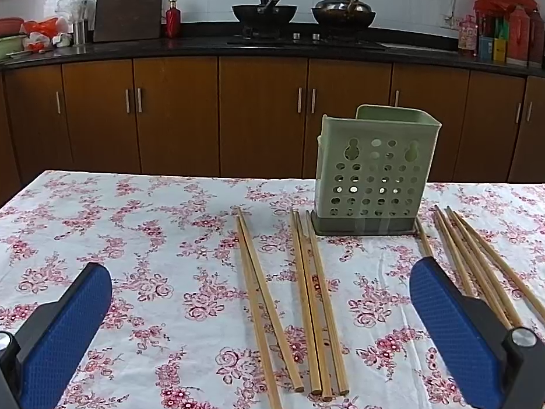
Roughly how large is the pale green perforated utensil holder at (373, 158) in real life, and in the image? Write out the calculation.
Real size ≈ 15.2 cm
Edges: (373, 234), (381, 106)
Apparent size = √((381 − 373)² + (234 − 106)²) = 128 px
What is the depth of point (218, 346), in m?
0.25
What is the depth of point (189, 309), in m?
0.29
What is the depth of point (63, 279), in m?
0.30
